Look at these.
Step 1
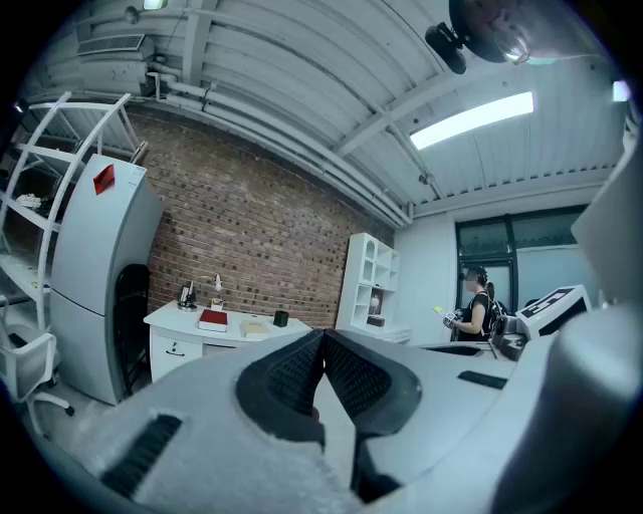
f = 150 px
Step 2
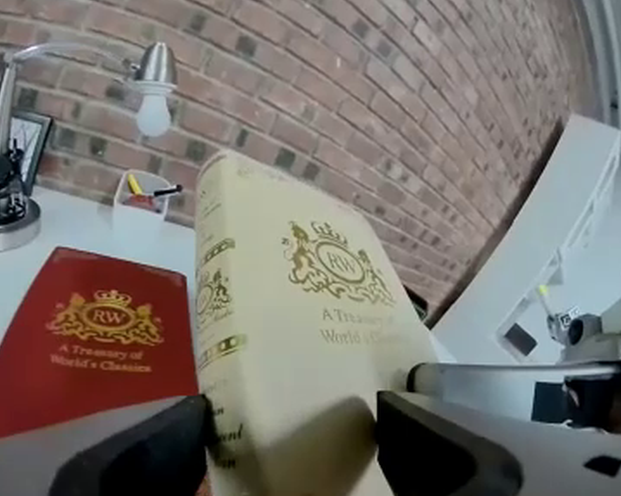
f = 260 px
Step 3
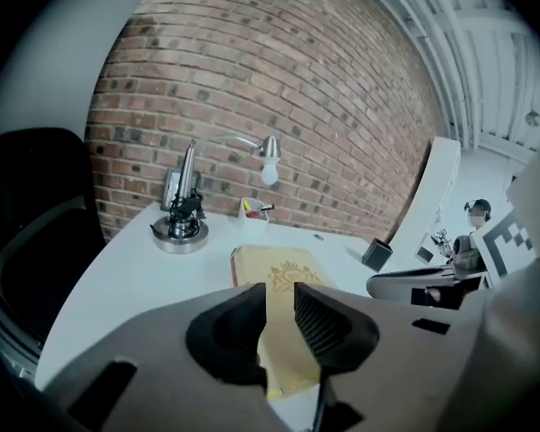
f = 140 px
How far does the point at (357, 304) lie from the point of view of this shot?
Around 0.06 m
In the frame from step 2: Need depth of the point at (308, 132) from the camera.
Around 0.57 m
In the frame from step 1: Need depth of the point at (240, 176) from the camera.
Around 1.33 m
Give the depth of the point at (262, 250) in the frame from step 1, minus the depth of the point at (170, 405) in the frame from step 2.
1.37 m
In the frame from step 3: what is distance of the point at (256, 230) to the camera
Around 0.47 m
